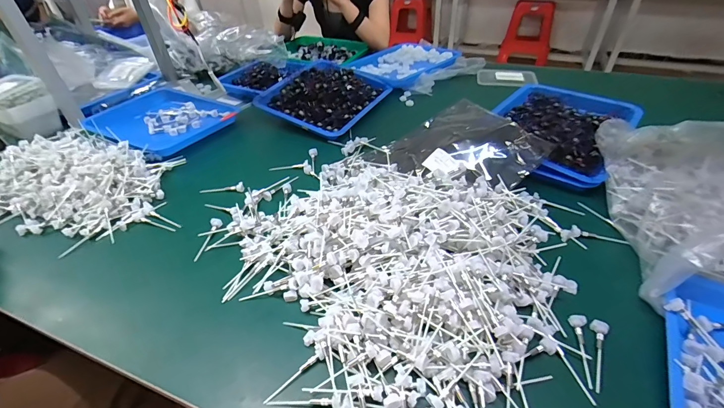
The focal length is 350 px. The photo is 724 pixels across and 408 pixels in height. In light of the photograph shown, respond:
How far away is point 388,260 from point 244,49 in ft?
3.373

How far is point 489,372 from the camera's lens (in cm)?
38.8

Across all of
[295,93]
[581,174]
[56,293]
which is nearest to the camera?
[56,293]

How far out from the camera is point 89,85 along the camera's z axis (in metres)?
1.118

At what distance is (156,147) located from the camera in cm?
83.7

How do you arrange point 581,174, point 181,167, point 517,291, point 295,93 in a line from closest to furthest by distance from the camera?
1. point 517,291
2. point 581,174
3. point 181,167
4. point 295,93

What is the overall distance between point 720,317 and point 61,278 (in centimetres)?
97.0

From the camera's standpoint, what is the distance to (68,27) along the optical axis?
1191 millimetres

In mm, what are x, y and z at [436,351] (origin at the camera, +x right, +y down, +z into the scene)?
(86, 170, 402)

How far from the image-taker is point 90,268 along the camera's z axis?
577 millimetres

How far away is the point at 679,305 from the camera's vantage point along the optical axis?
43.2cm

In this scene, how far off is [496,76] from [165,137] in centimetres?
99.9

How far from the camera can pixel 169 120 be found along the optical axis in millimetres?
937

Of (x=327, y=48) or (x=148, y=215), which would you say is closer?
(x=148, y=215)

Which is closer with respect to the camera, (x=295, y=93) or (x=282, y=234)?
(x=282, y=234)

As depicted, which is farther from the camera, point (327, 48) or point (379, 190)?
point (327, 48)

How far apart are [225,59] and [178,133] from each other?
0.506 m

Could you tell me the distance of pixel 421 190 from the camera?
0.591 m

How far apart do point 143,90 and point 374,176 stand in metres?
0.949

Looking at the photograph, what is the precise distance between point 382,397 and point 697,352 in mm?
380

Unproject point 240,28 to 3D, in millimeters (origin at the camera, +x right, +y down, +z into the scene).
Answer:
(-418, -604, 1197)

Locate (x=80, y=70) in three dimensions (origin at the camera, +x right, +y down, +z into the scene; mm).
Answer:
(-892, -421, 1100)

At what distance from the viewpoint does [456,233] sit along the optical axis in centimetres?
52.6
